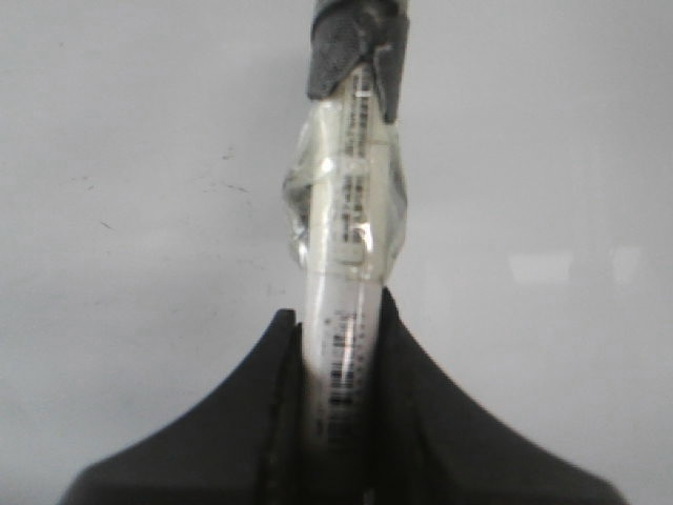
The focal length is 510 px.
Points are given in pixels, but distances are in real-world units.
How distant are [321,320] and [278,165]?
0.103 meters

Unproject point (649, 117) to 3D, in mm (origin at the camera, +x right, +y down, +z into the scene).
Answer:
(108, -39, 181)

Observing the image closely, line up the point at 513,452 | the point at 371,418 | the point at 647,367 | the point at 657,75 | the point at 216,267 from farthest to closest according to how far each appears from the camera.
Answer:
1. the point at 647,367
2. the point at 216,267
3. the point at 657,75
4. the point at 371,418
5. the point at 513,452

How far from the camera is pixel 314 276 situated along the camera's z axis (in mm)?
103

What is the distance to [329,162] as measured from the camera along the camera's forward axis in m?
0.103

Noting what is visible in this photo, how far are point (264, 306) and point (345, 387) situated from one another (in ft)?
0.448

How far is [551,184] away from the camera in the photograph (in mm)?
195

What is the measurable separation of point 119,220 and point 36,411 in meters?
0.134

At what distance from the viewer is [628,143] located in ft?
0.609

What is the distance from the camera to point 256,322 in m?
0.234

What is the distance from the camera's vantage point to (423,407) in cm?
7.7

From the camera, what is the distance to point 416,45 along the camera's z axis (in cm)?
16.9

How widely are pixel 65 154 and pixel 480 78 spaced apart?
0.151 metres

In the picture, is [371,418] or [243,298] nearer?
[371,418]

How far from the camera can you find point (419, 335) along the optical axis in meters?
0.235

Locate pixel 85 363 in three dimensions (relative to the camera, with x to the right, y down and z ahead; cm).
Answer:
(-12.0, 6.4, 24.9)

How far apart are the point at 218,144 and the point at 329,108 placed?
95 mm

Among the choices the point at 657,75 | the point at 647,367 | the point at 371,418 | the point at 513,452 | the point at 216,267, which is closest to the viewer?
the point at 513,452

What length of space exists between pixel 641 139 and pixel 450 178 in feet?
0.222

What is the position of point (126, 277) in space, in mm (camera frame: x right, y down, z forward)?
(-90, 21, 221)

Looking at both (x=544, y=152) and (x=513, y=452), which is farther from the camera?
(x=544, y=152)

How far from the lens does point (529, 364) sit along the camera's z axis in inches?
9.60

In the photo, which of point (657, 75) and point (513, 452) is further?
point (657, 75)
